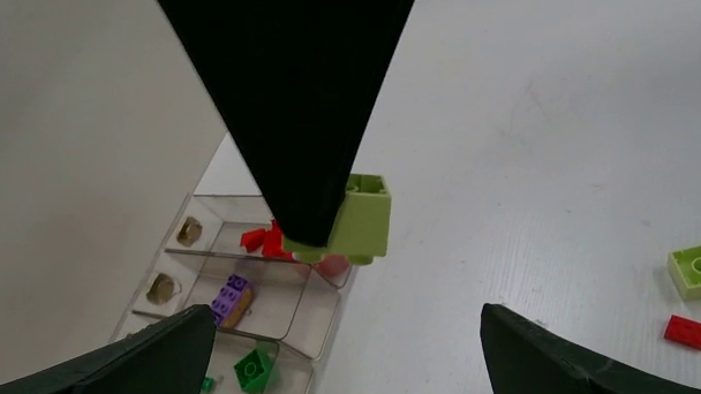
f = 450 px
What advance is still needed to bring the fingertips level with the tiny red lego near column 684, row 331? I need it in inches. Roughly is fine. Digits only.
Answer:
3
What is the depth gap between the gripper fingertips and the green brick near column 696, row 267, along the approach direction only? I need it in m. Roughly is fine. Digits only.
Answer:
0.12
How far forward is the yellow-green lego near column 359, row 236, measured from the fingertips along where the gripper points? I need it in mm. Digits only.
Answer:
10
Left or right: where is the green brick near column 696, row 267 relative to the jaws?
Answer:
right
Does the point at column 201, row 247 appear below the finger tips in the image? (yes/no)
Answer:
no
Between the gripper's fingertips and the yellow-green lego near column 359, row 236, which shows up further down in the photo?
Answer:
the gripper's fingertips
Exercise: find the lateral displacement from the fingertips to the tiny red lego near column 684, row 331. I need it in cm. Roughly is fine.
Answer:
23 right
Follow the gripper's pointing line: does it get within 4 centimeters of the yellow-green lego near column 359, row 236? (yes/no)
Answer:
yes
